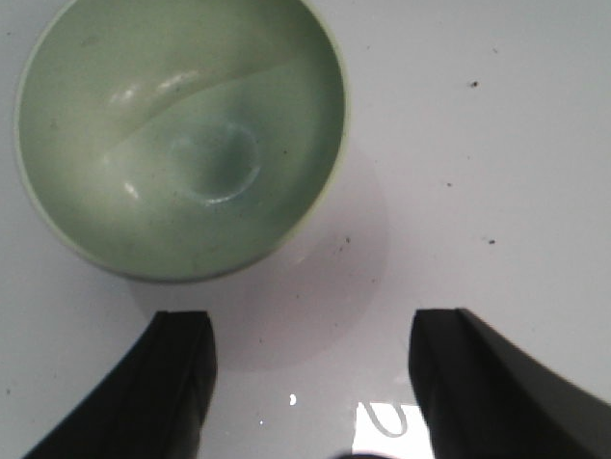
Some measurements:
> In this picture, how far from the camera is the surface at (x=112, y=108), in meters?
around 0.236 m
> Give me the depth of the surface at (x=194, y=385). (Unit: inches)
around 3.8 in
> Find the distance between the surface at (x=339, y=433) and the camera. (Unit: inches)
around 9.0 in
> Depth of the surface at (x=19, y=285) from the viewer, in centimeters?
around 23.9 cm
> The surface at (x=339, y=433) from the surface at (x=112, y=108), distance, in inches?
around 7.6 in
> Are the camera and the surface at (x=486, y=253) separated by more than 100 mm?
yes
